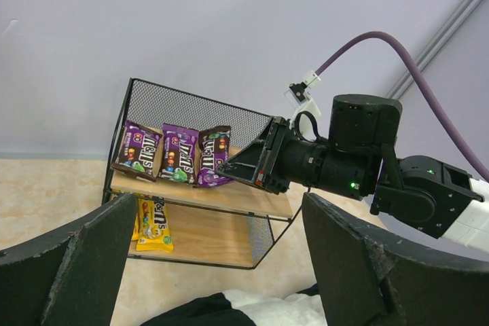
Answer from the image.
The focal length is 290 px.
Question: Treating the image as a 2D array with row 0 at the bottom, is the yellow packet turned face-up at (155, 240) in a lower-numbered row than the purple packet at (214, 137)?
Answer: yes

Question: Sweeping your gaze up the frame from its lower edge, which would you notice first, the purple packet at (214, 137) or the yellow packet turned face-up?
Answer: the yellow packet turned face-up

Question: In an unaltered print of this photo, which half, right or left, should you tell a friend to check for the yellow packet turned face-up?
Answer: left

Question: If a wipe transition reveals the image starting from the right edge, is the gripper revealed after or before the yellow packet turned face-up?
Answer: before

